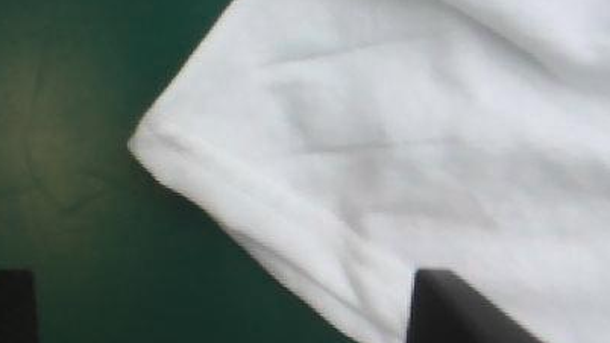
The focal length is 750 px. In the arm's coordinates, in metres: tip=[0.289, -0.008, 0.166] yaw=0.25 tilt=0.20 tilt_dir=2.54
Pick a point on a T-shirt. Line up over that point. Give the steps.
T-shirt: pixel (457, 79)
Where the gripper would land: (266, 170)
Offset right in the picture ≈ 0.051 m
Offset up in the picture ≈ 0.024 m
Picture right, in the arm's axes = (cos(yaw), sin(yaw)) = (cos(0.25), sin(0.25)) = (0.969, 0.247)
Picture up, in the arm's axes = (-sin(yaw), cos(yaw)) = (-0.247, 0.969)
Move = offset right × picture right + offset up × picture up = 0.051 × (0.969, 0.247) + 0.024 × (-0.247, 0.969) = (0.043, 0.036) m
Target = tip + move = (0.289, -0.008) + (0.043, 0.036) = (0.332, 0.028) m
Length of the move = √(0.043² + 0.036²) = 0.056 m
Lined up to begin with (within 0.02 m)? 0.056 ≥ 0.02, so no
